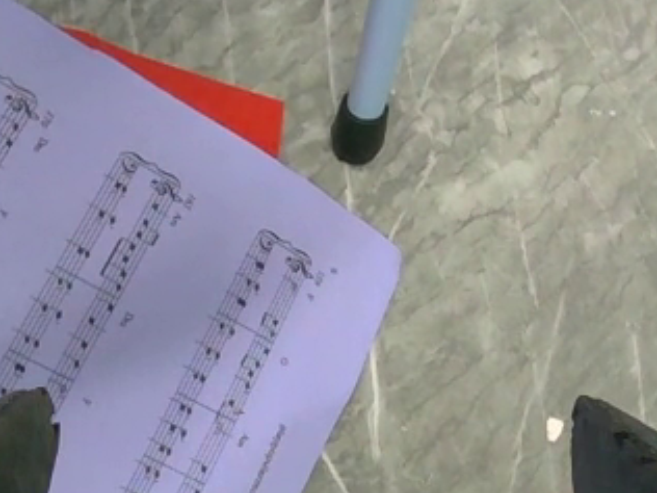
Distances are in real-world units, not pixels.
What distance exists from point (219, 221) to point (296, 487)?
96 millimetres

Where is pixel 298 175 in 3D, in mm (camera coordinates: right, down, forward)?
(-11, -25, 324)

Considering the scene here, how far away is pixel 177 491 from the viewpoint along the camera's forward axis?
288 millimetres

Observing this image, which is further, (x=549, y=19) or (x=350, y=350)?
(x=549, y=19)

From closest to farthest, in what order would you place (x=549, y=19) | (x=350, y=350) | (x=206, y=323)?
1. (x=206, y=323)
2. (x=350, y=350)
3. (x=549, y=19)

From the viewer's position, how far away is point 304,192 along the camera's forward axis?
12.72 inches

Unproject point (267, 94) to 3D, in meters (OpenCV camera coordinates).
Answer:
(-0.022, -0.055, 0.331)

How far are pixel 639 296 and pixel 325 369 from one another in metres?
0.155

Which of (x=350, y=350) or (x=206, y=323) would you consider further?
(x=350, y=350)

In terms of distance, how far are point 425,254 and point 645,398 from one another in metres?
0.122

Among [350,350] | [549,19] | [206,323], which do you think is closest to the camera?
[206,323]

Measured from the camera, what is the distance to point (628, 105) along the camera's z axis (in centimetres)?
40.2

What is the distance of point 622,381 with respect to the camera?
14.86 inches

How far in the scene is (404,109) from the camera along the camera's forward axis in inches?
13.93

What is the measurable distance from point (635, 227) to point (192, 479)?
0.731 ft

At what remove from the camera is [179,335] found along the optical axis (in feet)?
0.974

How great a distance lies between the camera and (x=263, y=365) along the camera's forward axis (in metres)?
0.306

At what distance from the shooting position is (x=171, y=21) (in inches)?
12.64

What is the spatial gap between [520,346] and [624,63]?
0.141 m

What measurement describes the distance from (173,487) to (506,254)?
162 millimetres

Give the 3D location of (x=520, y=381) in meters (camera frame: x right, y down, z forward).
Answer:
(0.077, 0.055, 0.357)

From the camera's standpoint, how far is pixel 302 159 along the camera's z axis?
33.3 cm
